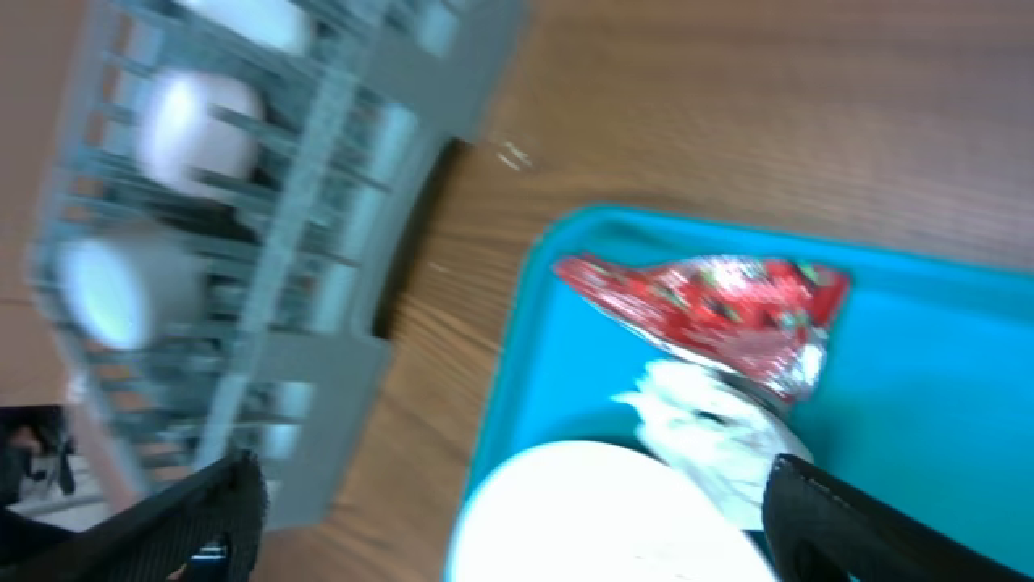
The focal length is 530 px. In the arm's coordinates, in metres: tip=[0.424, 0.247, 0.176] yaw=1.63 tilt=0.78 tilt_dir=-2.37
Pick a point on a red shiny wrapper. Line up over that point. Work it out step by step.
Red shiny wrapper: at (734, 312)
Where the gripper would land: (713, 412)
Gap right in the picture ~ 0.008 m
Gap up in the picture ~ 0.044 m
Picture right, in the arm's axes = (cos(yaw), sin(yaw)) = (cos(1.63), sin(1.63)) = (-0.059, 0.998)
Picture up, in the arm's axes = (-sin(yaw), cos(yaw)) = (-0.998, -0.059)
Move = gap right * picture right + gap up * picture up = 0.008 * (-0.059, 0.998) + 0.044 * (-0.998, -0.059) = (-0.044, 0.005) m
Target = tip + move = (0.424, 0.247) + (-0.044, 0.005) = (0.380, 0.252) m
Distance to move = sqrt((-0.044)**2 + 0.005**2) = 0.044 m
Lined up already (within 0.02 m)? 0.044 >= 0.02, so no
